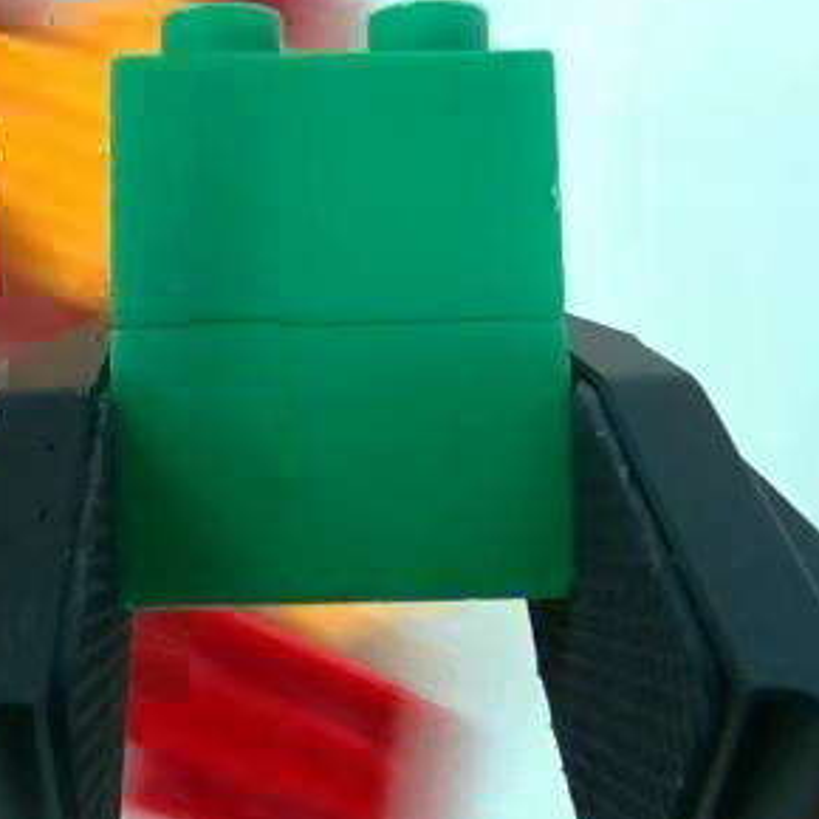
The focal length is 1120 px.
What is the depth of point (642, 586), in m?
0.07
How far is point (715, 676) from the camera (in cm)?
6.0
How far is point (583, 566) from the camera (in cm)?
7.6
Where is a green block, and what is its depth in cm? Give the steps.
Position in the image: (300, 464)
Endpoints: (339, 328), (345, 599)
Size in pixels = sqrt((345 - 339)**2 + (599 - 328)**2) = 271 px
Physical size ~ 1.9 cm
Distance = focal length * physical size / size in pixels = 1120 * 1.9 / 271 = 7.9 cm
